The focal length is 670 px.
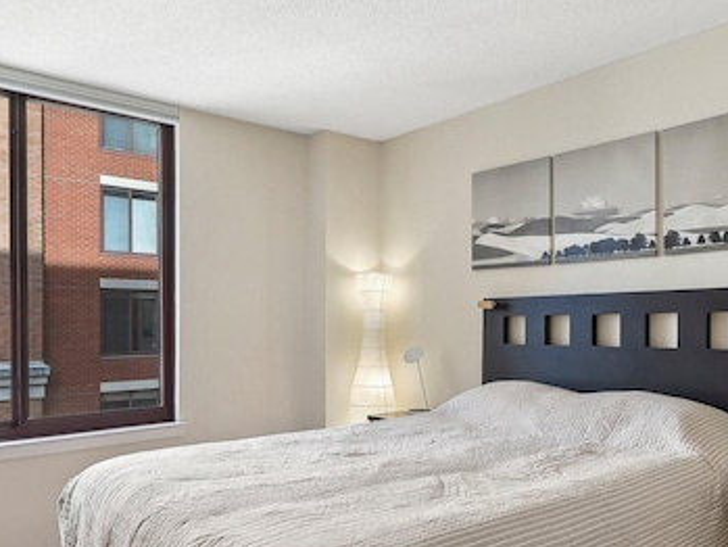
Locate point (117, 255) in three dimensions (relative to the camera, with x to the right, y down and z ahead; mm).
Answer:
(-1341, -83, 3976)

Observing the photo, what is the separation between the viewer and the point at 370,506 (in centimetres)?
173

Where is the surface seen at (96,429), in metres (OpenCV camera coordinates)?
(-1.42, 0.85, 3.80)

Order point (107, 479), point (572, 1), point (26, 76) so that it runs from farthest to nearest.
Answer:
point (26, 76), point (572, 1), point (107, 479)

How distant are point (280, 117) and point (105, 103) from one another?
0.94 meters

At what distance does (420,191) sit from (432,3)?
1701 millimetres

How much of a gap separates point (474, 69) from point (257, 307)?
6.44 feet

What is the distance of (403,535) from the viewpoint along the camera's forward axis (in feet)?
4.76

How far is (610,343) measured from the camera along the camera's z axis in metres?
3.06

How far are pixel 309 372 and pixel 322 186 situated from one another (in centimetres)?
121

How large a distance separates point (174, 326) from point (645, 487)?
9.55 ft

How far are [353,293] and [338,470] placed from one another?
2345 mm

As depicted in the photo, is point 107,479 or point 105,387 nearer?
point 107,479

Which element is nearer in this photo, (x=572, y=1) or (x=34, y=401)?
(x=572, y=1)

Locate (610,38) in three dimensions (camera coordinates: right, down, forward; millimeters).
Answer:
(1091, -1032, 2897)

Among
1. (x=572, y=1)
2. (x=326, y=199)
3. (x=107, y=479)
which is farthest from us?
(x=326, y=199)

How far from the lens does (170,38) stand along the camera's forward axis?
313 cm

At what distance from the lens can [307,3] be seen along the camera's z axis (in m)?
2.74

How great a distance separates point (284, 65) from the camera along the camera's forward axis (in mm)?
3391

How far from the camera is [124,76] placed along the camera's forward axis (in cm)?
363

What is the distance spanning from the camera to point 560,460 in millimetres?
2217

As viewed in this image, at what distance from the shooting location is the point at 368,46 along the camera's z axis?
313 cm

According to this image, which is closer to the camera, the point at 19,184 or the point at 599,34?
the point at 599,34
